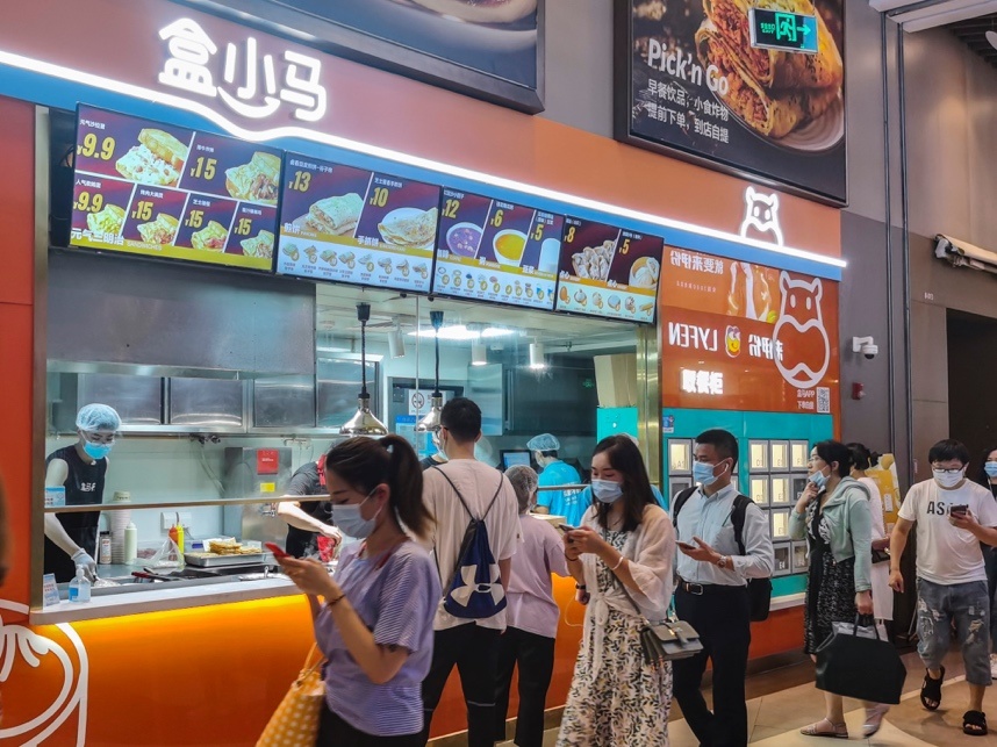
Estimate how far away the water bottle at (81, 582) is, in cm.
396.7
